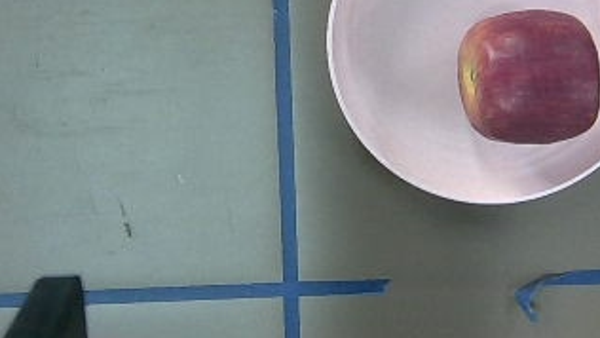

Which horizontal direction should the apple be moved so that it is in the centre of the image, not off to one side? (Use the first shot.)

left

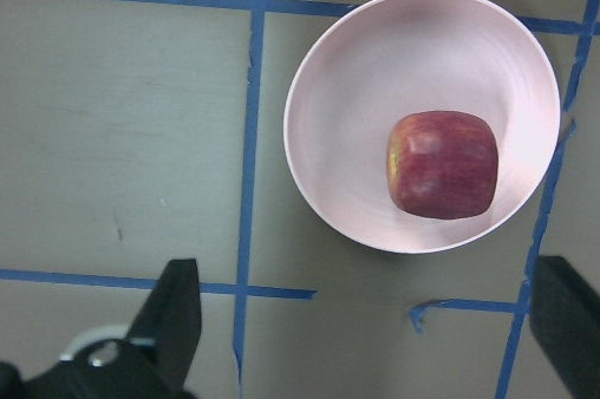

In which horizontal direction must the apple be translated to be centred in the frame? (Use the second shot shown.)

left

